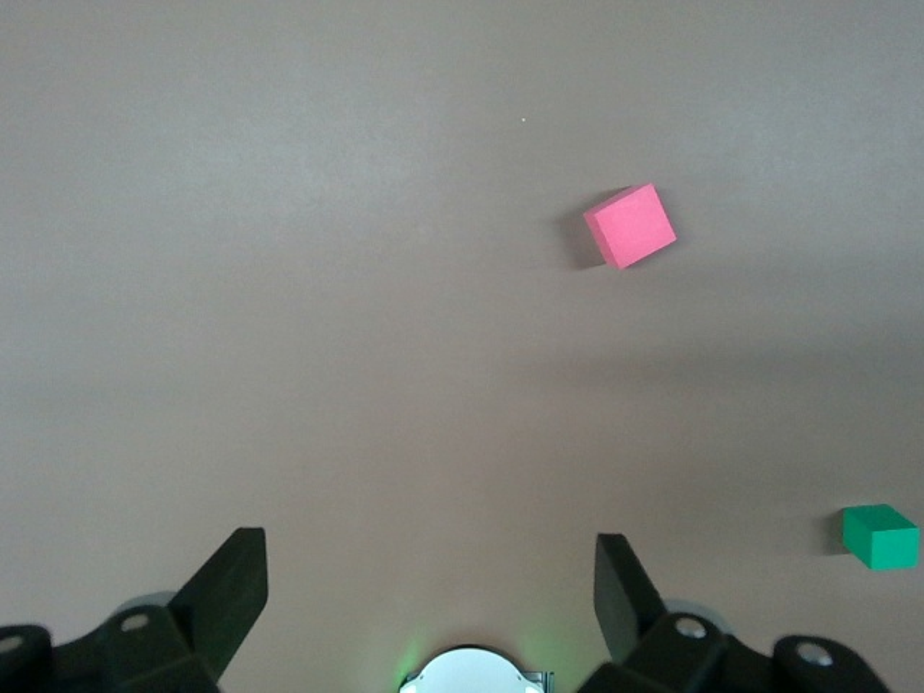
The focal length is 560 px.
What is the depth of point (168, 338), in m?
0.628
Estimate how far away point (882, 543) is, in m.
0.607
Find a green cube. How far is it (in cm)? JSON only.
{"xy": [881, 534], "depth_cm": 60.4}
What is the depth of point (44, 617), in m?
0.730
